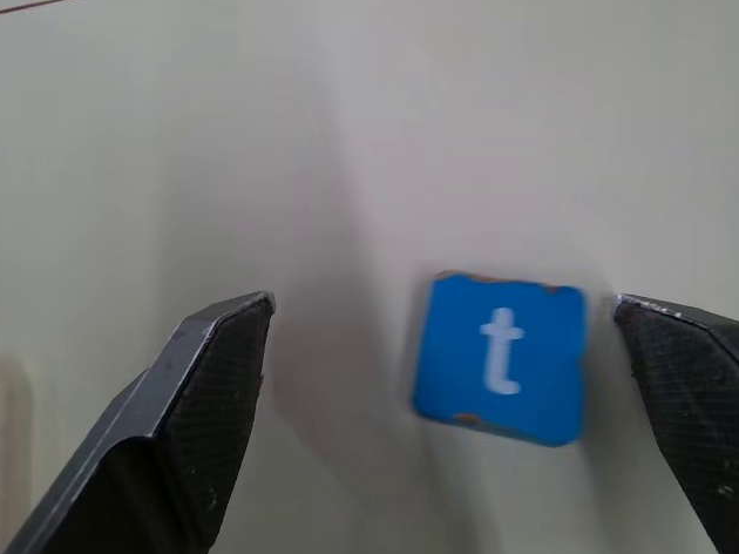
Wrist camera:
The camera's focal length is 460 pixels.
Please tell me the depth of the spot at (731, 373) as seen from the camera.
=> 2.6 in
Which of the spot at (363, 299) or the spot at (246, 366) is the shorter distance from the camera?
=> the spot at (246, 366)
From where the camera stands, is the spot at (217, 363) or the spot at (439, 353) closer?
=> the spot at (217, 363)
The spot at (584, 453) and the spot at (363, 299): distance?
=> 2.2 in
